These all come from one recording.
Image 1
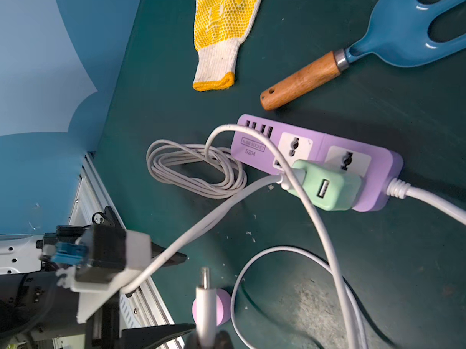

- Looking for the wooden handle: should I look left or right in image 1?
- right
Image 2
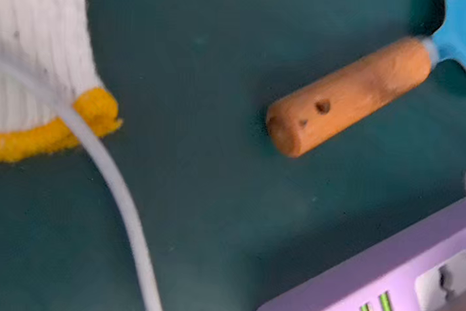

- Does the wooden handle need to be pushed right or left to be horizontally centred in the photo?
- left
